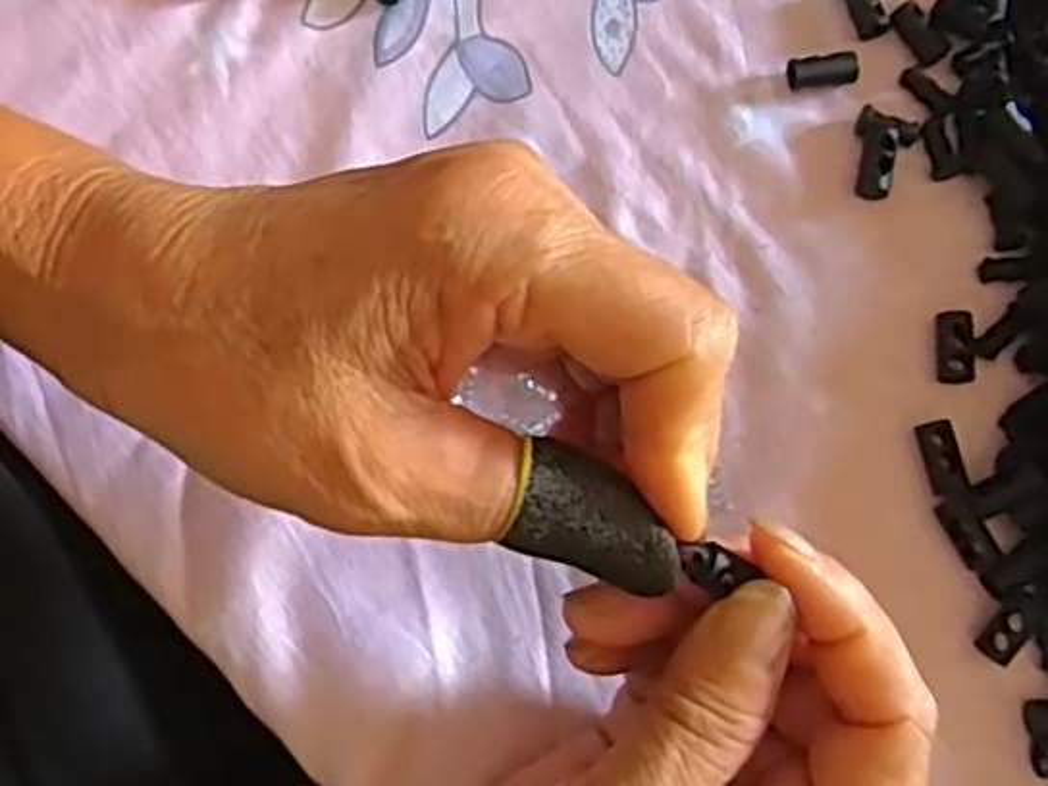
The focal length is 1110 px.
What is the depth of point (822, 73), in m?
0.31
